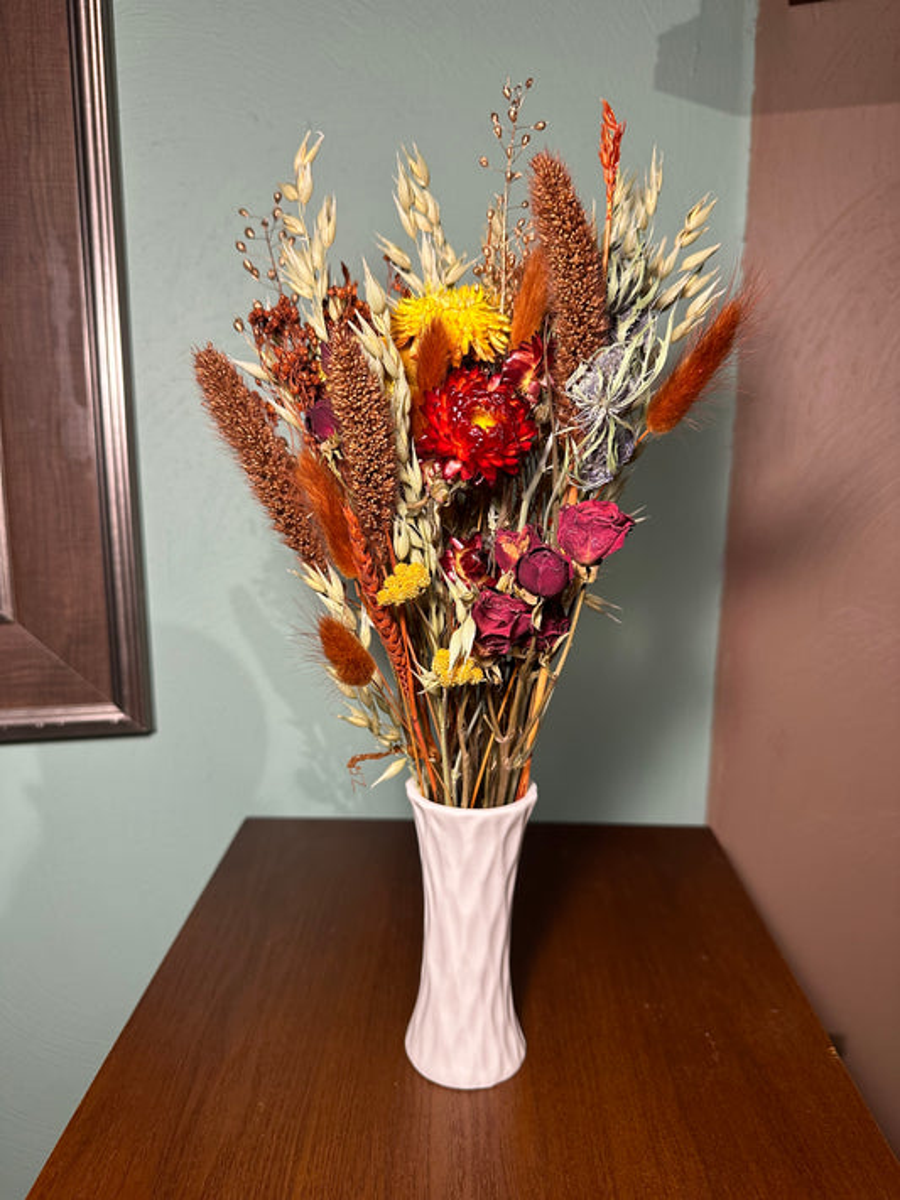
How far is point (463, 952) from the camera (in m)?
0.70
